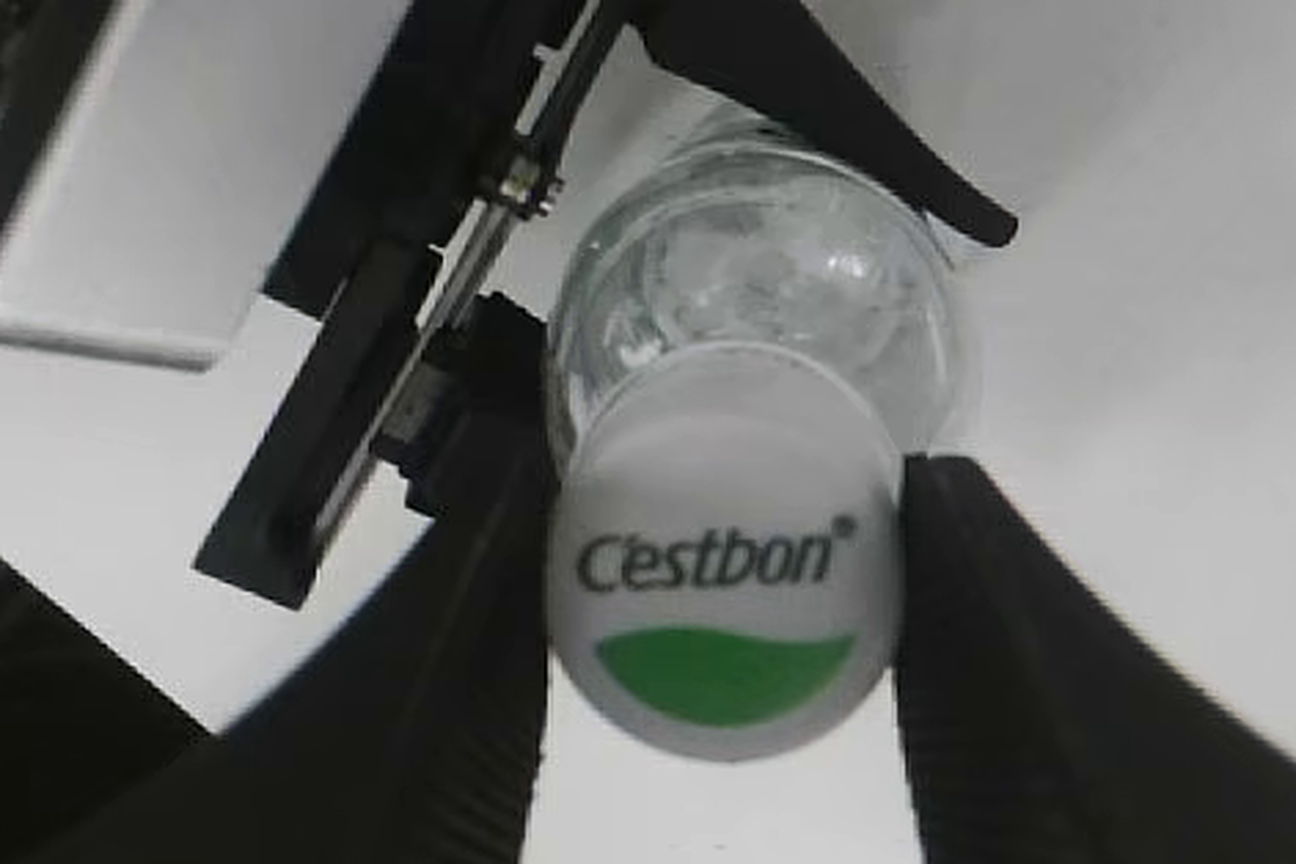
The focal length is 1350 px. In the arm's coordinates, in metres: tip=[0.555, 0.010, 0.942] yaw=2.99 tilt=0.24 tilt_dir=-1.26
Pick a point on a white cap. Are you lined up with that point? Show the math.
White cap: pixel (727, 595)
Where the gripper would land: (728, 560)
Gap right in the image ≈ 0.002 m
Gap up in the image ≈ 0.002 m
Image right, in the arm's axes = (cos(yaw), sin(yaw)) = (cos(2.99), sin(2.99)) = (-0.989, 0.151)
Image up, in the arm's axes = (-sin(yaw), cos(yaw)) = (-0.151, -0.989)
Move = gap right × image right + gap up × image up = 0.002 × (-0.989, 0.151) + 0.002 × (-0.151, -0.989) = (-0.002, -0.002) m
New position = tip + move = (0.555, 0.010) + (-0.002, -0.002) = (0.553, 0.008) m
Distance to move = √((-0.002)² + (-0.002)²) = 0.003 m
Lined up (within 0.02 m)? 0.003 < 0.02, so yes
